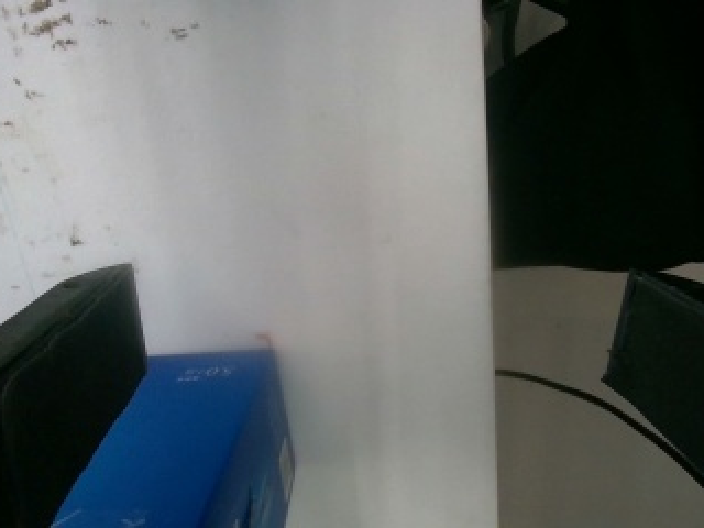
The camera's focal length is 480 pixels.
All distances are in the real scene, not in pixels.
Operator: Any idea how far the point at column 434, row 269 is from the point at column 311, row 410?
Robot: about 12.9 centimeters
Operator: Say which is nearer to the lens: the blue box at column 181, row 441 or the point at column 148, row 73.
Robot: the blue box at column 181, row 441
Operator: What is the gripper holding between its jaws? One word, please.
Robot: Nothing
Operator: Depth-wise, which is further back, the point at column 590, row 172 or the point at column 348, row 73?
Robot: the point at column 590, row 172
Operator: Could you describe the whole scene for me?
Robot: A white surface fills much of the view, with small brown specks scattered near the upper left and a blue box at the lower left. Two dark gripper jaws come in from the left and right sides. Past the surface's right edge there is a large black shape above a greyish area crossed by a thin dark cable.
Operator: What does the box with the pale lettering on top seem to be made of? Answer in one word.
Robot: Cardboard
